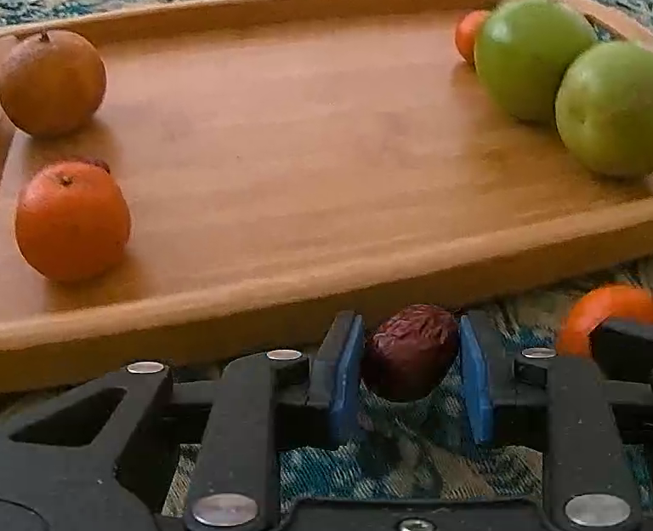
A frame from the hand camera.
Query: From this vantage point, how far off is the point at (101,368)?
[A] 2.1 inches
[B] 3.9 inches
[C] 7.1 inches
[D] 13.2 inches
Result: [C] 7.1 inches
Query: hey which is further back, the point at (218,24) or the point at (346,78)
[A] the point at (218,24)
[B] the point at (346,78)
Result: [A] the point at (218,24)
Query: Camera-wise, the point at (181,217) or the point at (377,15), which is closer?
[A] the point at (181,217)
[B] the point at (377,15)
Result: [A] the point at (181,217)
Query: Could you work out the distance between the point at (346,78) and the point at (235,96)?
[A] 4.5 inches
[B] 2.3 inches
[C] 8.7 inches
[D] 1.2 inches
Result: [B] 2.3 inches
